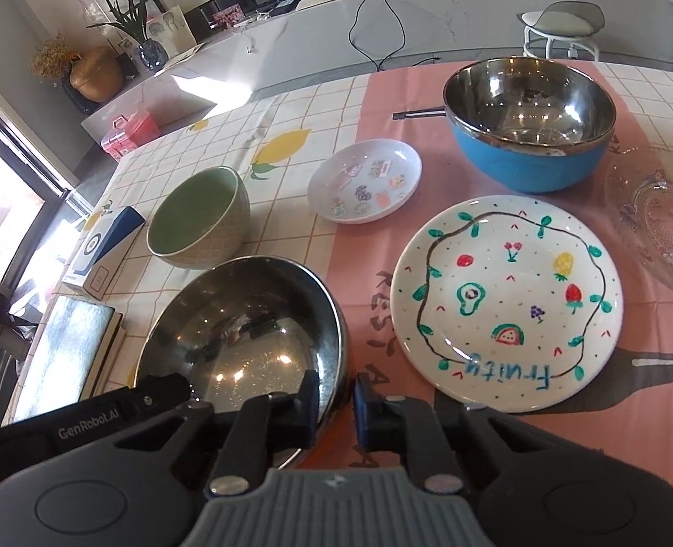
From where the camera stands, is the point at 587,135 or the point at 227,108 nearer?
the point at 587,135

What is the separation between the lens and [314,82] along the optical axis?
136.6 centimetres

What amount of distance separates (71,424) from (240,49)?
5.449ft

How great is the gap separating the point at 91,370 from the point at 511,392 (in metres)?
0.339

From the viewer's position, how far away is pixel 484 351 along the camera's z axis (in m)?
0.194

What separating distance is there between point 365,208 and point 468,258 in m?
0.094

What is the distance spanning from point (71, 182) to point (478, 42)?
8.019 ft

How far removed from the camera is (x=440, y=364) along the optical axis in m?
0.195

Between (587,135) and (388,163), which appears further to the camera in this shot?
(388,163)

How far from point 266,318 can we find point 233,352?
1.04 inches

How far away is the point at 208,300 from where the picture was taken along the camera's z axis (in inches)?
7.55

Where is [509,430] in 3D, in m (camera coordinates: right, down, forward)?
(0.040, 0.036, 0.072)

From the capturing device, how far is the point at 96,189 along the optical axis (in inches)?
67.54

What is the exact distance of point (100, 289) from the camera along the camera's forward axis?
1.185 ft

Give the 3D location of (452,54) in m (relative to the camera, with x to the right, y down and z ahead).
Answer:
(0.445, -0.855, 1.182)

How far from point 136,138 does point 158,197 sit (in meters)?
1.489

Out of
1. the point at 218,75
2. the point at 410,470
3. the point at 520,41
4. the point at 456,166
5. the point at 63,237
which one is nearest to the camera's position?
the point at 410,470

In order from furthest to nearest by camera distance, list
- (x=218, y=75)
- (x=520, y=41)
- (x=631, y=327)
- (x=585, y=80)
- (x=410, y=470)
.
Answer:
(x=218, y=75) → (x=520, y=41) → (x=585, y=80) → (x=631, y=327) → (x=410, y=470)

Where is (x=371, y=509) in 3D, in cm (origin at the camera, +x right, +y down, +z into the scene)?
(0.5, 3.7, 4.9)

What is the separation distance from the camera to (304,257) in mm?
285

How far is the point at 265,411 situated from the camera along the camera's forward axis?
85 mm

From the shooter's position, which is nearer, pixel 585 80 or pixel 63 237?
pixel 585 80

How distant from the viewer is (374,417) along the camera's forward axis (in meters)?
0.093
